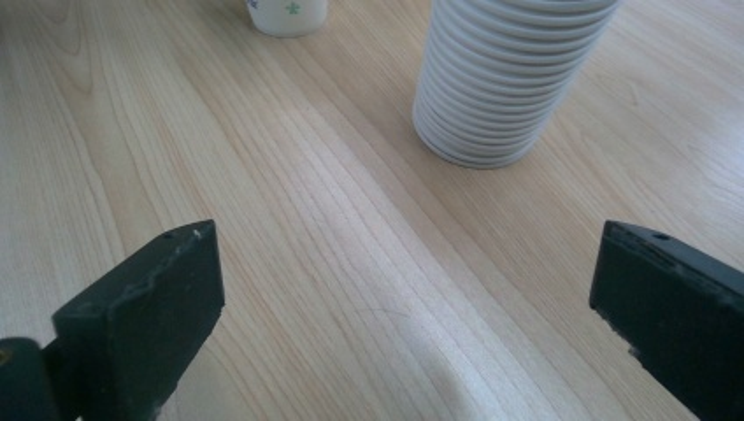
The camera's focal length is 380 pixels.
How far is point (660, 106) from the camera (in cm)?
23.9
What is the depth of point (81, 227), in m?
0.181
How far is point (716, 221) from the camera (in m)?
0.197
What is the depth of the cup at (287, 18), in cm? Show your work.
Real span ≈ 4.9 cm
Edge pixels: (251, 18), (325, 18)
Span in the image = 325 - 251 = 74 px
Distance from the camera = focal length × real span / span in the image = 380 × 4.9 / 74 = 25.2 cm
